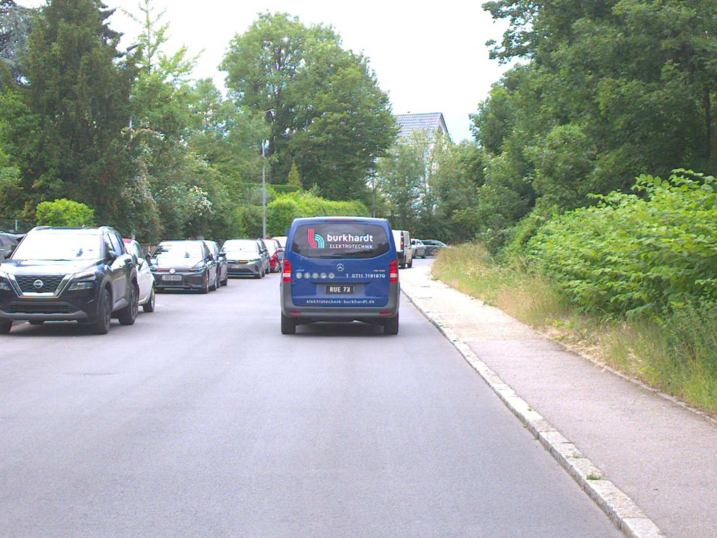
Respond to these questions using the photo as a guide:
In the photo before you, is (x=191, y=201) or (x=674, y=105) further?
(x=191, y=201)

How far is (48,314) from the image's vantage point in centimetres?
2599

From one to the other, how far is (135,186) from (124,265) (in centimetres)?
2183

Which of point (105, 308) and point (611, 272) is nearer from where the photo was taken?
point (611, 272)

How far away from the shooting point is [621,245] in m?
21.3

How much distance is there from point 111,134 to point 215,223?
86.2 ft

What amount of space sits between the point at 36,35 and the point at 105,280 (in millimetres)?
35566

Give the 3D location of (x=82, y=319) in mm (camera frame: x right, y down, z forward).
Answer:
(-4286, 779, 26219)

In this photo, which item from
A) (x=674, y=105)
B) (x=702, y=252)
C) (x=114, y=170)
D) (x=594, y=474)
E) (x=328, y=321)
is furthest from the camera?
(x=114, y=170)

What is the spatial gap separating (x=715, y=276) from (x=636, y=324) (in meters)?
3.95

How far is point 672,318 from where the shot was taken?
1889 cm

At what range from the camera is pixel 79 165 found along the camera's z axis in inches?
1937

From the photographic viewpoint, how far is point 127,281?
2712 cm

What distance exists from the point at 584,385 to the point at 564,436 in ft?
14.6

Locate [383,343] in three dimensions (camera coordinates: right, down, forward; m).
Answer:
(0.36, 1.09, 24.86)

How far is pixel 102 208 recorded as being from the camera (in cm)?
4722

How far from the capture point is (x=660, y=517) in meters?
9.19

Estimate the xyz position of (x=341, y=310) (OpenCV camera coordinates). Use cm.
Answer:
(-26, 62, 2544)

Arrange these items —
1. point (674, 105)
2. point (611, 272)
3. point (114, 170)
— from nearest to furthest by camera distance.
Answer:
point (611, 272) < point (674, 105) < point (114, 170)

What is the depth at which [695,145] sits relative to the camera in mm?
36001

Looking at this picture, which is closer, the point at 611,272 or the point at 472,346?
the point at 611,272

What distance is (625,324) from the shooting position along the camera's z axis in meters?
20.9

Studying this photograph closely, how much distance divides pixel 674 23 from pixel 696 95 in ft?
5.60
